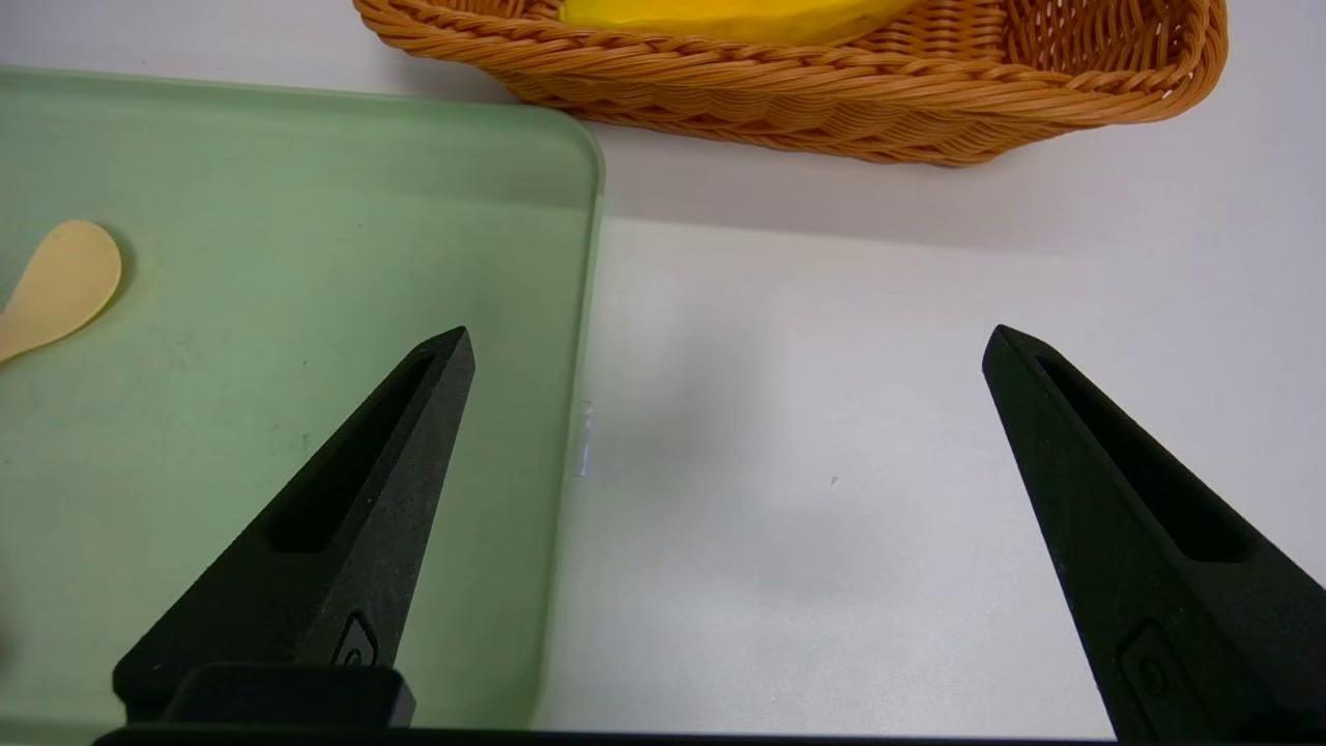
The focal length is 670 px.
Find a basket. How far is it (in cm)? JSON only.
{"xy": [829, 94], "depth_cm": 21.8}
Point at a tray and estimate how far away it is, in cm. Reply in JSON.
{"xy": [260, 208], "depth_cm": 29.2}
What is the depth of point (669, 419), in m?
0.274
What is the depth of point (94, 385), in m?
0.270
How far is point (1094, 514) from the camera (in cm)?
8.5
